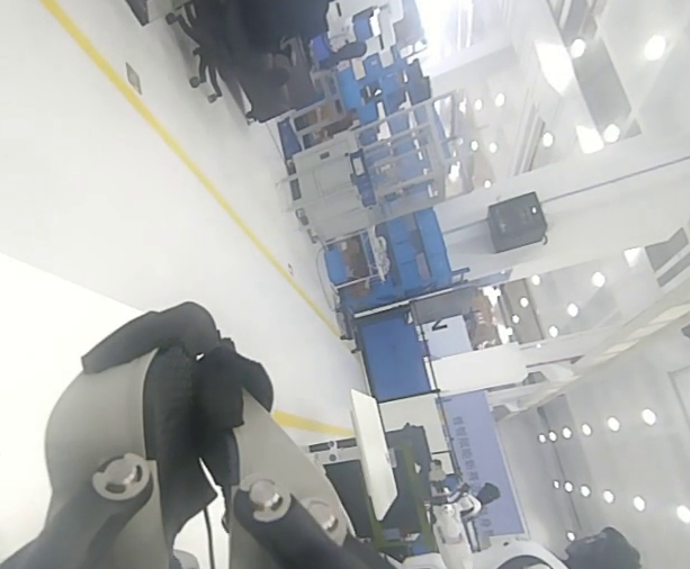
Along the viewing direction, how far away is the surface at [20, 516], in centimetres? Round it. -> The surface at [20, 516] sits 33cm from the camera.
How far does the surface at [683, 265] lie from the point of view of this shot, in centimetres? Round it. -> Measured from the camera, the surface at [683, 265] is 799cm away.
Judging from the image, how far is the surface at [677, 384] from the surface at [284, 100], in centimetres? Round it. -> The estimated distance from the surface at [284, 100] to the surface at [677, 384] is 673cm.
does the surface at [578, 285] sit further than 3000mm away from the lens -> Yes.
